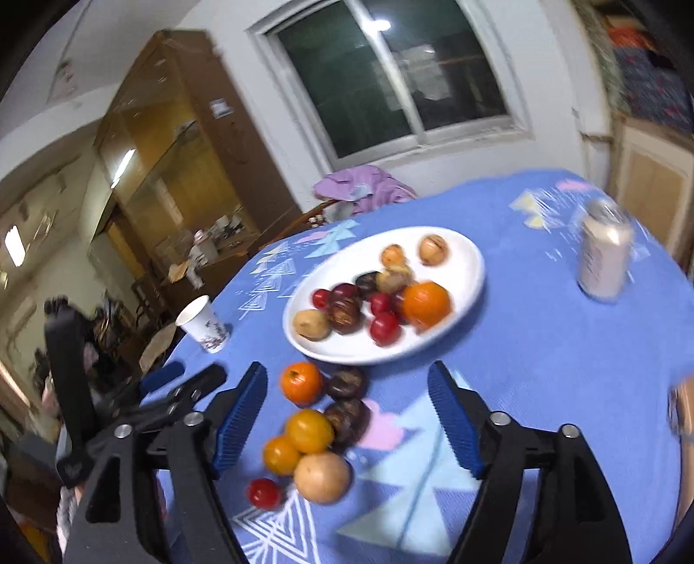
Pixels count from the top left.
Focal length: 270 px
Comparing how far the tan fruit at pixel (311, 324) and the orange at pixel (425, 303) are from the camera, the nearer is the orange.
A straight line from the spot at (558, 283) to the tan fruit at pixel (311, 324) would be 11.5 inches long.
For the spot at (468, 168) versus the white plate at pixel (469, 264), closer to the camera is the white plate at pixel (469, 264).
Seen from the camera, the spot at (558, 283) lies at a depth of 9.3 inches.
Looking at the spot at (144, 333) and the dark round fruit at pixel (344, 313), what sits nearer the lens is the dark round fruit at pixel (344, 313).
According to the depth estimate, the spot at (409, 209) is 21.0 inches from the camera.
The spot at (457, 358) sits 9.2 inches from the camera.
